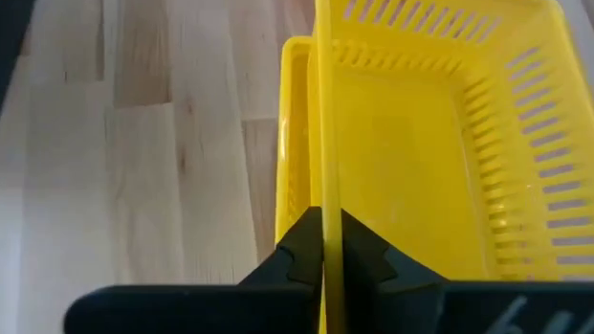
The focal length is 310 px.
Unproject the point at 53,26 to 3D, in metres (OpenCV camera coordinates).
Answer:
(-0.169, -0.098, 0.214)

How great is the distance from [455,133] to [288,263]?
6.90 inches

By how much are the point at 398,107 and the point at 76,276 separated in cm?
21.7

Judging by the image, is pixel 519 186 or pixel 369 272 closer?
pixel 369 272

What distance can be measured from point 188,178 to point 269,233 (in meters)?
0.062

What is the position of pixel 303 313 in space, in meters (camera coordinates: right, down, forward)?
(0.001, 0.017, 0.035)

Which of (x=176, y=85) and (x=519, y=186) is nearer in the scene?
(x=519, y=186)

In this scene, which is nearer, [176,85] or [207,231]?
[207,231]

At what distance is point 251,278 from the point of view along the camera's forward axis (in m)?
0.061

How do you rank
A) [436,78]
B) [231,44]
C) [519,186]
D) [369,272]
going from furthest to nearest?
[231,44], [436,78], [519,186], [369,272]

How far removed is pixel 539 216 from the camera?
0.157 meters

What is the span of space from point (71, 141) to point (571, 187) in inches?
11.09

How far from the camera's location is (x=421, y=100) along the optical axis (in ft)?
0.651

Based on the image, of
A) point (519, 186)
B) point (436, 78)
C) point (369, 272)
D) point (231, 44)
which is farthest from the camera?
point (231, 44)

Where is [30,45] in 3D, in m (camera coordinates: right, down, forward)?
(-0.181, -0.082, 0.209)

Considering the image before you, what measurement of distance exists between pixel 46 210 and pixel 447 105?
258mm

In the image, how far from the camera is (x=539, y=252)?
0.155 meters

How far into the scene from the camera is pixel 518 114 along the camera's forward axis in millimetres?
169

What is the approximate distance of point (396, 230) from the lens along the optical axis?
0.560 feet

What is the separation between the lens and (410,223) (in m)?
0.173

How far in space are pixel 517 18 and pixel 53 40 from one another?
0.289 m

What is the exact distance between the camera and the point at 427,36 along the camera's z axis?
0.175 metres

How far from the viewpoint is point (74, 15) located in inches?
8.58
